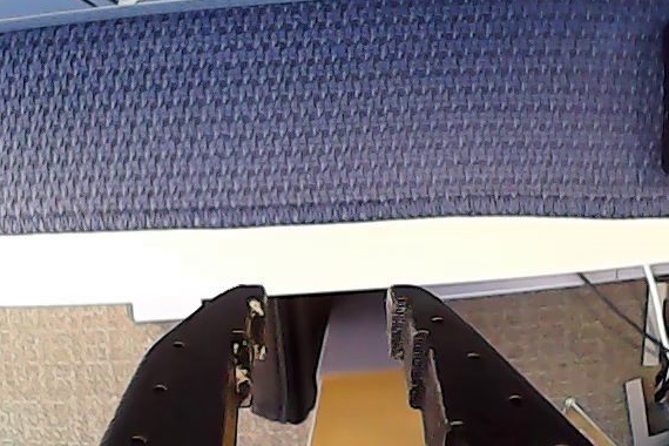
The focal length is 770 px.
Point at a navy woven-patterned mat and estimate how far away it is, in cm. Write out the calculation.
Position in the image: (294, 107)
Edges: (290, 5), (296, 222)
Span in pixels = √((296 − 290)² + (222 − 5)²) = 217 px
Real span ≈ 7.8 cm
Distance from the camera = focal length × real span / span in pixels = 770 × 7.8 / 217 = 27.7 cm
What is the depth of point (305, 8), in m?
0.275
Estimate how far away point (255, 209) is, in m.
0.281
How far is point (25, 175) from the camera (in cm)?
28.3
